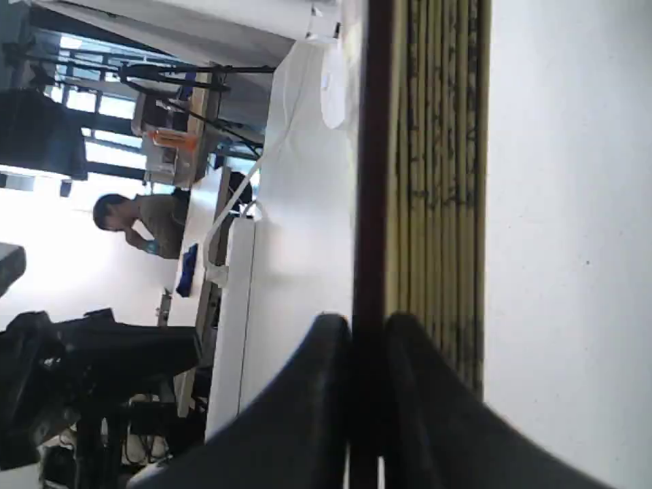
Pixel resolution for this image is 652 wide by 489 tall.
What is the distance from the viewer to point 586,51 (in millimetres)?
224

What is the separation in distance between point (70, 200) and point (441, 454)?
4422 millimetres

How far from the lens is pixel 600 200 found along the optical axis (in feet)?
0.69

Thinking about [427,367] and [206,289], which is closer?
[427,367]

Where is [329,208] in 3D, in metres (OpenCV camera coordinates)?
(0.003, -0.032, 0.553)

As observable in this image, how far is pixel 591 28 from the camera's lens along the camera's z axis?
0.730 ft

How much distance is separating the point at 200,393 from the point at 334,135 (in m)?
1.40

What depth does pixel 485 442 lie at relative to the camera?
0.07 metres

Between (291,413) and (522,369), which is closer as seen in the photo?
(291,413)

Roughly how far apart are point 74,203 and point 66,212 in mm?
80

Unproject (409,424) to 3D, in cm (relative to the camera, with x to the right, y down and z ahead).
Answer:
(1.0, 2.2, 7.6)

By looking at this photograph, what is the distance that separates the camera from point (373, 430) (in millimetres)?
98

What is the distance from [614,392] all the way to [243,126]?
3.25m

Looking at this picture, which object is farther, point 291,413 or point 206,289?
point 206,289

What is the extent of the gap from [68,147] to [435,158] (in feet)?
13.40

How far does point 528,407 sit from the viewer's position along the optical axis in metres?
0.24

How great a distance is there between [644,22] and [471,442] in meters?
0.18

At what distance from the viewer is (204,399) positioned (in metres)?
1.83

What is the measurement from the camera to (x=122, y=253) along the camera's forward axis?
405.9 centimetres

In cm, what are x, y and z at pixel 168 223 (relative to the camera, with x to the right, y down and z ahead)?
(-87.9, -11.9, 350.6)

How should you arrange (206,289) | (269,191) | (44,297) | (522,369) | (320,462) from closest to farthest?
(320,462) < (522,369) < (269,191) < (206,289) < (44,297)

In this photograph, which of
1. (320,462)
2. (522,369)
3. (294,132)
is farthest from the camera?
(294,132)

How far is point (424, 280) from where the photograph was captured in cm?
13.2
